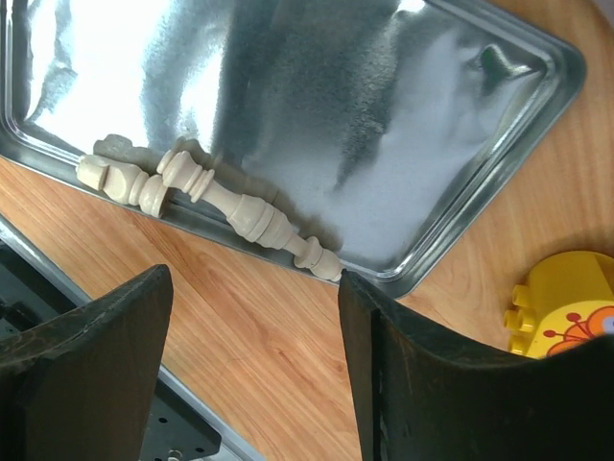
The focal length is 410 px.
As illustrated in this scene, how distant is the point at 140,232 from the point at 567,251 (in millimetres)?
194

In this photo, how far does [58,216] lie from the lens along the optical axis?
187mm

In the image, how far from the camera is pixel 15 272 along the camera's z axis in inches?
7.93

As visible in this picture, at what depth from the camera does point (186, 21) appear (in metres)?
0.138

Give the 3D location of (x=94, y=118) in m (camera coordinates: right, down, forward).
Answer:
(-0.086, -0.045, 0.158)

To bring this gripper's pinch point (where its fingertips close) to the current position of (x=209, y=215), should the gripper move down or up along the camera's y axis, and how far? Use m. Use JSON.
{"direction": "up", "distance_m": 0.024}

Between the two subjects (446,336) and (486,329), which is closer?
(446,336)

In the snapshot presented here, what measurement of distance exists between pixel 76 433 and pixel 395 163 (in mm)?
139

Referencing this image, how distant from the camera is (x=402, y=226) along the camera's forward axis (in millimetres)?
185

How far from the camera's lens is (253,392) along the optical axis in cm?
25.9

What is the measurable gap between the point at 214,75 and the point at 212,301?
11.7cm

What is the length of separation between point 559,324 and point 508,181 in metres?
0.059

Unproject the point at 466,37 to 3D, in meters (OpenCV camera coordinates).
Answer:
(0.052, -0.064, 0.140)

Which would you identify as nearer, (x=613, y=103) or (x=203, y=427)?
(x=613, y=103)

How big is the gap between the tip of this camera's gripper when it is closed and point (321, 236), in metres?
0.050

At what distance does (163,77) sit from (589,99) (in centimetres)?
15.3

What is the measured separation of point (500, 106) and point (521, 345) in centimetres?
10.4

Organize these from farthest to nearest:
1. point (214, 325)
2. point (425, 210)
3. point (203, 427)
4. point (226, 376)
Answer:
1. point (203, 427)
2. point (226, 376)
3. point (214, 325)
4. point (425, 210)

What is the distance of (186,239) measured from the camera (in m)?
0.193

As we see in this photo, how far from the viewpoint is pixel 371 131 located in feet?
0.525

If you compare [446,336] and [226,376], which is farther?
[226,376]

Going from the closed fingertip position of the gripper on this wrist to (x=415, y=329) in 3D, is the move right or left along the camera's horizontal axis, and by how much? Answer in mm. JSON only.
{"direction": "right", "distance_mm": 43}

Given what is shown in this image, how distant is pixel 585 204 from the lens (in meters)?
0.177

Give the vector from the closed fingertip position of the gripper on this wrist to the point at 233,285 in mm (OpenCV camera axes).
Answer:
(-18, 11, 60)

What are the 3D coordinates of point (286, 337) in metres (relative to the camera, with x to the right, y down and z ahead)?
(-0.012, 0.059, 0.229)

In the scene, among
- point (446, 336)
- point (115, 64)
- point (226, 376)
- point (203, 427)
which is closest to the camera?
point (446, 336)

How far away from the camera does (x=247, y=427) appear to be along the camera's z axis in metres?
0.284
